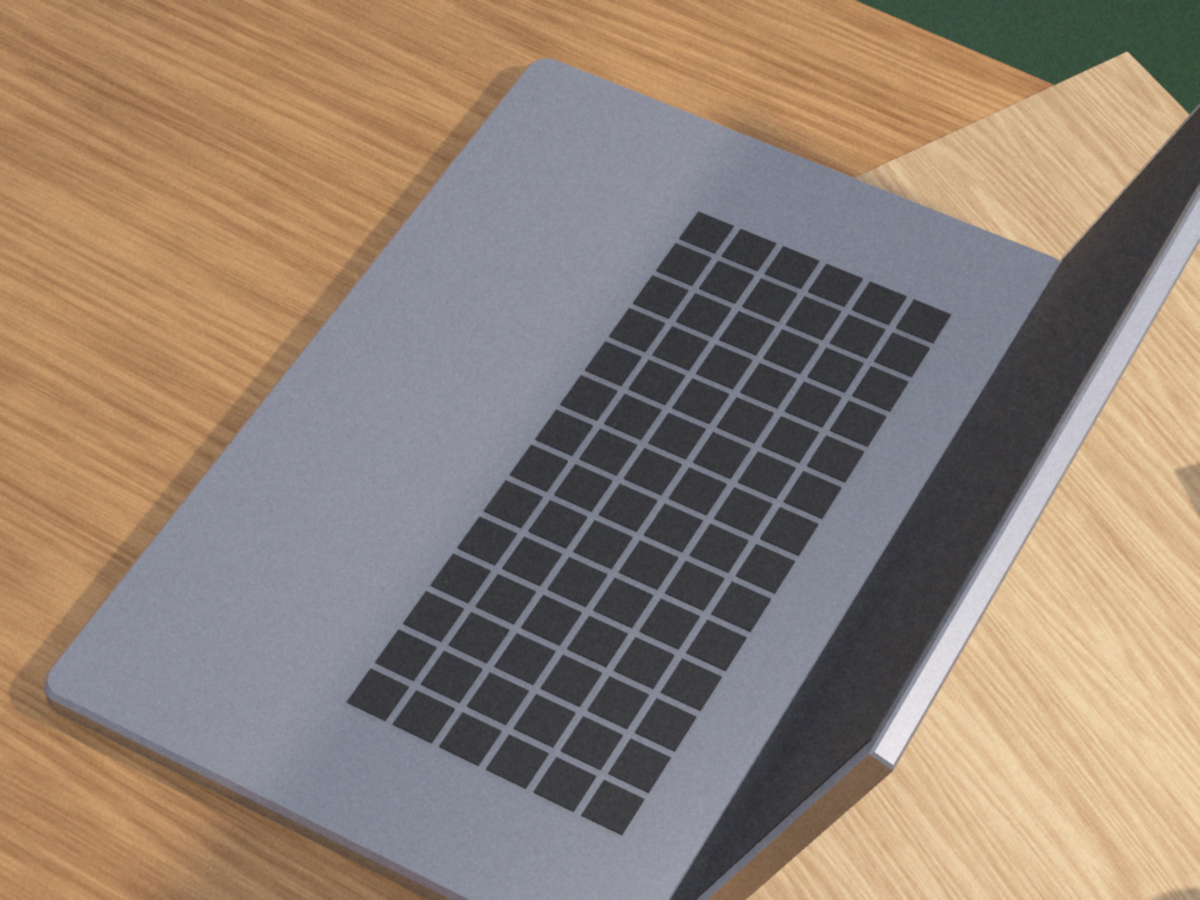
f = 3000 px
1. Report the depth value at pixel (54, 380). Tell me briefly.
Estimated at 116.7 cm.
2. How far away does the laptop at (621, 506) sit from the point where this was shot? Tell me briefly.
Looks like 110.8 cm.
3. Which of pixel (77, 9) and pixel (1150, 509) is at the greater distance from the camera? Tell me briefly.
Pixel (77, 9) is further.
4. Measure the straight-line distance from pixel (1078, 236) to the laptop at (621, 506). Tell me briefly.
Straight line: 23.2 cm.
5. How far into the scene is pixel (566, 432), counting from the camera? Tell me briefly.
112.9 cm from the camera.
